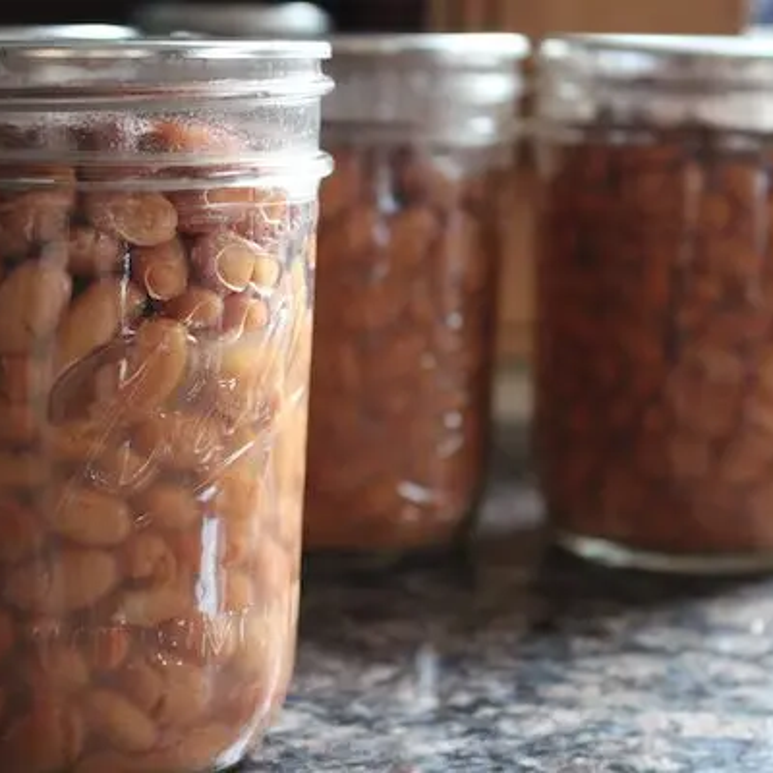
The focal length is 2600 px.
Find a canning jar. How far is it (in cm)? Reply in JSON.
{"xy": [406, 286], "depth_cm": 58.8}
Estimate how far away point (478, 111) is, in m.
0.593
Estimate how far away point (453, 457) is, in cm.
60.3
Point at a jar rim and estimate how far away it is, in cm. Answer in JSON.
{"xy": [55, 45], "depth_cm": 45.6}
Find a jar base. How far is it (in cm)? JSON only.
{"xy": [690, 561], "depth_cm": 60.2}
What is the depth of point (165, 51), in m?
0.461
